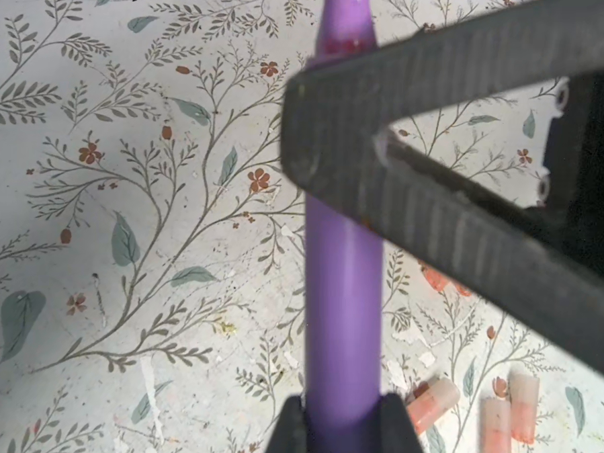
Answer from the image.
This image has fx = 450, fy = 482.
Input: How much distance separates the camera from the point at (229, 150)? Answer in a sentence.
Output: As far as I can tell, the point at (229, 150) is 31.6 centimeters from the camera.
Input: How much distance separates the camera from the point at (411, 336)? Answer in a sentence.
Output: As far as I can tell, the point at (411, 336) is 30.3 centimeters from the camera.
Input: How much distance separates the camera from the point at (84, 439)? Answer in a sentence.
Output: As far as I can tell, the point at (84, 439) is 25.1 centimeters from the camera.
